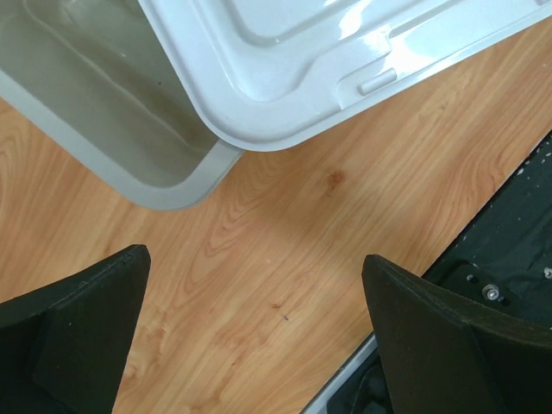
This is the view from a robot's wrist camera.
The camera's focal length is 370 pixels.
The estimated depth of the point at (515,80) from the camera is 30 centimeters.
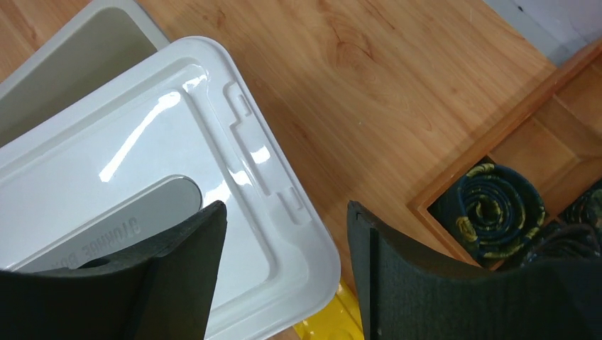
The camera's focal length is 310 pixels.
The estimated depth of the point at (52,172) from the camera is 22 centimeters.
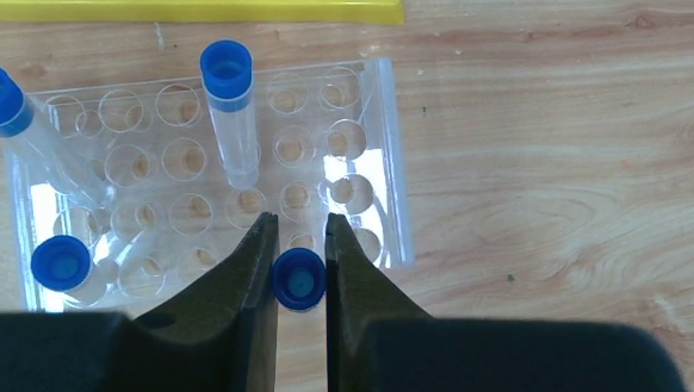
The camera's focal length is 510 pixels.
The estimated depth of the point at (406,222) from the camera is 22 centimeters.
